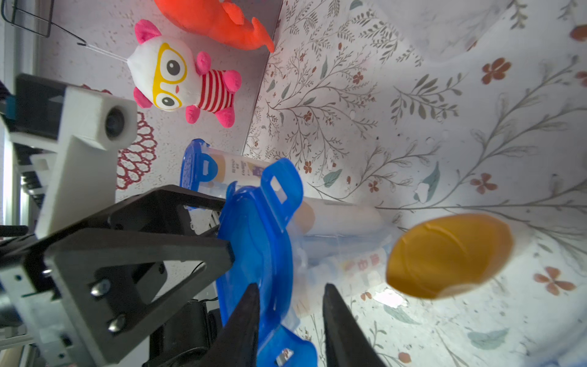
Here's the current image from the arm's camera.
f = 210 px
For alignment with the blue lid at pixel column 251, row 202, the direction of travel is left.
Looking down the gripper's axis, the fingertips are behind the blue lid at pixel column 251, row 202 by 3.8 cm.
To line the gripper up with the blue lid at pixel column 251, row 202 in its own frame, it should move 2.4 cm left and 2.4 cm up.
